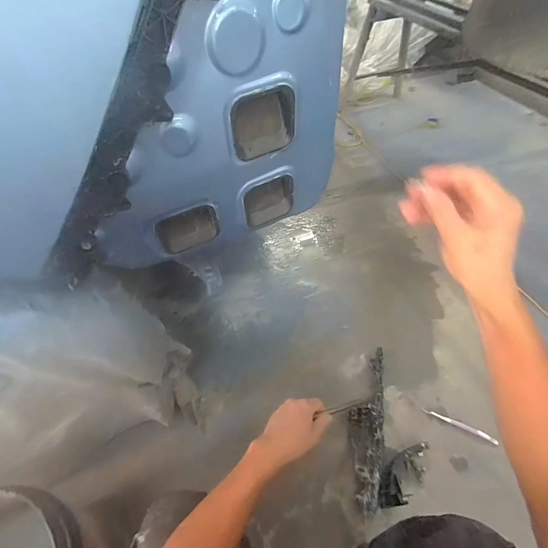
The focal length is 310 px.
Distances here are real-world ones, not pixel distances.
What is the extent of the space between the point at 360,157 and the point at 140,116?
1558 mm

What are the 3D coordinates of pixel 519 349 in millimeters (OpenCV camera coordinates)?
(250, 77, 311)

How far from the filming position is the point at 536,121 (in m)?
2.001

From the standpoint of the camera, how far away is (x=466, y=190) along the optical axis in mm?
303

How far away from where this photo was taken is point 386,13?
162.4 cm

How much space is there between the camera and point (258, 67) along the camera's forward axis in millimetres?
341

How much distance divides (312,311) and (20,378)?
0.856 m

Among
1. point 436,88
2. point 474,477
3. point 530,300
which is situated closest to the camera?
point 474,477

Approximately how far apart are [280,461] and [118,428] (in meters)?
0.560

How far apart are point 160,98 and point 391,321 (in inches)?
38.78

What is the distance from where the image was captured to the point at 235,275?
3.701 ft

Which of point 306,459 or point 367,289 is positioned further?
point 367,289

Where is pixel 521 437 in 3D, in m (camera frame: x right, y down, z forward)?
(0.263, 0.174, 0.324)

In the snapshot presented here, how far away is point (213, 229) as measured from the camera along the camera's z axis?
19.72 inches

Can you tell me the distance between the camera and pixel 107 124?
0.278 metres

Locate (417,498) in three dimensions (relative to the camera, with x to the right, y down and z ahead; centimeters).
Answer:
(32.5, 50.9, 69.4)

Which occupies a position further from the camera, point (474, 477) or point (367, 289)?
point (367, 289)

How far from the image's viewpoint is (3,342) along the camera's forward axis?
0.431m

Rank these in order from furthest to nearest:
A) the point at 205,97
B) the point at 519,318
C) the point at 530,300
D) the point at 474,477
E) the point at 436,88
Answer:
the point at 436,88 → the point at 530,300 → the point at 474,477 → the point at 205,97 → the point at 519,318

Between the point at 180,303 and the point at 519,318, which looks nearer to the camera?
the point at 519,318

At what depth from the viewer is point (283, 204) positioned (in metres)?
0.533

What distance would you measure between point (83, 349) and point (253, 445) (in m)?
0.323

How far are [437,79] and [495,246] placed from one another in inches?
103.75
